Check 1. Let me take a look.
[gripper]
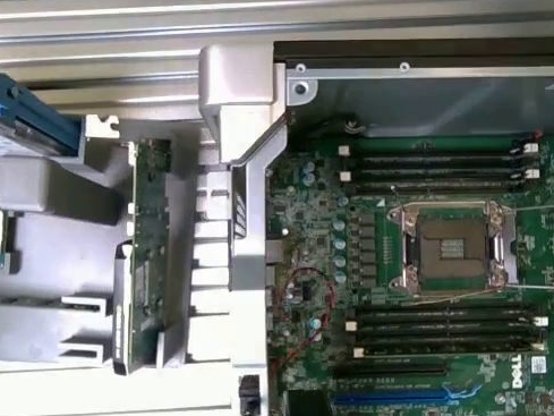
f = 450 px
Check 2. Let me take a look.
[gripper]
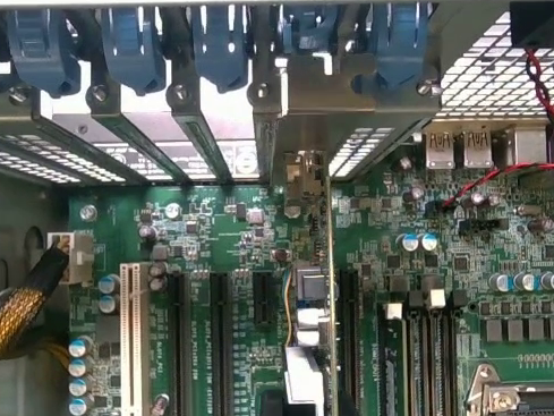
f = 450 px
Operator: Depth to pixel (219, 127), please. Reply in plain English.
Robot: 13.0 cm.
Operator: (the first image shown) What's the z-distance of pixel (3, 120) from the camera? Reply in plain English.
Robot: It's about 26.2 cm away.
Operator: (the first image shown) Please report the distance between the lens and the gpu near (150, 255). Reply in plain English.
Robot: 31.0 cm or so.
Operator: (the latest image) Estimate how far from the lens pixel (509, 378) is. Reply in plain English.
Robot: It's roughly 21.4 cm from the lens.
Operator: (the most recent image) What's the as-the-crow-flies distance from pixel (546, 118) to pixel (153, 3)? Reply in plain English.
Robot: Just about 17.8 cm.
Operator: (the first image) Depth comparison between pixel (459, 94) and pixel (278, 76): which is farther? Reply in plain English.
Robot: The more distant is pixel (459, 94).
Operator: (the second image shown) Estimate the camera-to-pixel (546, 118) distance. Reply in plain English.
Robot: It's 19.1 cm away.
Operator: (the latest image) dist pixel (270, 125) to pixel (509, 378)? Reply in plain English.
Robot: Straight line: 18.1 cm.
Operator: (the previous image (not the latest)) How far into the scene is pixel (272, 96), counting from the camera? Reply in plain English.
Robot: The camera is 21.4 cm from pixel (272, 96).
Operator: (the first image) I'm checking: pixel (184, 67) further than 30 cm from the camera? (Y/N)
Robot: Y.
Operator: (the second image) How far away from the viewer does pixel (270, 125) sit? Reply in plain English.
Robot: 12.5 cm, roughly.
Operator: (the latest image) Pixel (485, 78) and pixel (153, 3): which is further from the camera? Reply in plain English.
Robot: Pixel (485, 78) is deeper.
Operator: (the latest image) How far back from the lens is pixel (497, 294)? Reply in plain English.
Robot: Roughly 21.8 cm.
